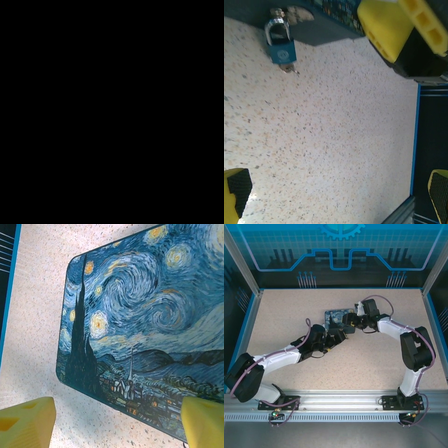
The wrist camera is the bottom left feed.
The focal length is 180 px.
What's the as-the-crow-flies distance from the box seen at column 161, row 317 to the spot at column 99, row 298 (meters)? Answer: 0.062 m.
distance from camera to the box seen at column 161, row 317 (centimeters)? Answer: 11.1 cm.
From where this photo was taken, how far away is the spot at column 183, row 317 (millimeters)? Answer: 101 mm.
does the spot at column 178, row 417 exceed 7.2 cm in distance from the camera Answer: Yes.
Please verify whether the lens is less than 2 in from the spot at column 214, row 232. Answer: No.
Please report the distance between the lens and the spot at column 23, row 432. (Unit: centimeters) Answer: 6.5 cm.
